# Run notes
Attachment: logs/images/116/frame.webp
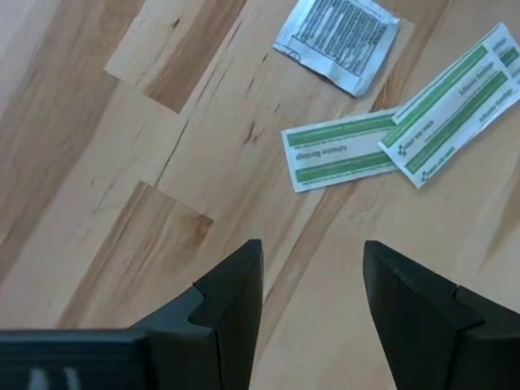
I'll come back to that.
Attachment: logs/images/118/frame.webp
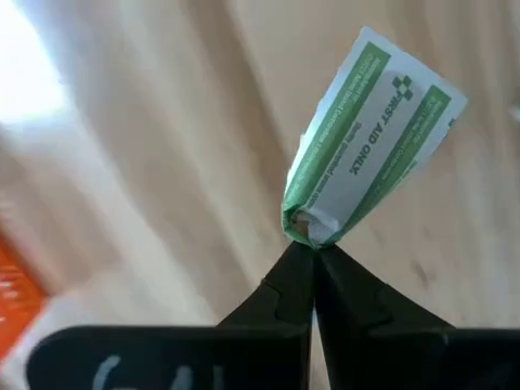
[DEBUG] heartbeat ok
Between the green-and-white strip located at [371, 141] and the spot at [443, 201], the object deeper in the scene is the spot at [443, 201].
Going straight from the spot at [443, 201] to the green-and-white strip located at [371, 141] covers 5.6 cm.
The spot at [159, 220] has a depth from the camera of 17.4 cm.
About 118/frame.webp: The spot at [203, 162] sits 14.9 cm from the camera.
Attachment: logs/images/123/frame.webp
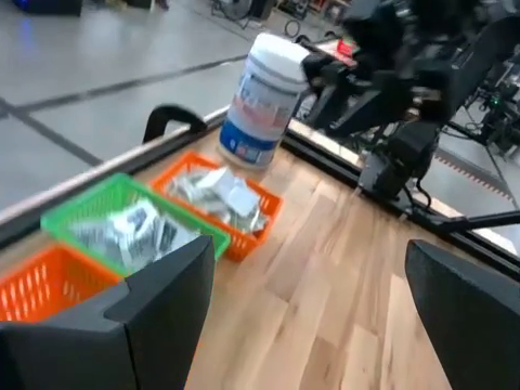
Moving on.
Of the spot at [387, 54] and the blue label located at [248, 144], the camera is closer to the spot at [387, 54].
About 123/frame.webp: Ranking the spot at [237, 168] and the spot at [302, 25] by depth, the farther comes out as the spot at [302, 25].
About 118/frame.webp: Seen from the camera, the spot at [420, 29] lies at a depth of 9.8 cm.
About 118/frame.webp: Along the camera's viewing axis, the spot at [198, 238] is 17.1 cm out.
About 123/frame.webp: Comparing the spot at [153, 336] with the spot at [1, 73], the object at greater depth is the spot at [1, 73].
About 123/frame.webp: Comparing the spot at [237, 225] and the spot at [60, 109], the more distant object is the spot at [60, 109].
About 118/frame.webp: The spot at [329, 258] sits 8.7 cm from the camera.
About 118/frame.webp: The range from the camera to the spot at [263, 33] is 11.5 cm.
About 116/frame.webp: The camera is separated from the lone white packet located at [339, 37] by 19.0 cm.
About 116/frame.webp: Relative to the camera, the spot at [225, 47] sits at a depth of 18.8 cm.
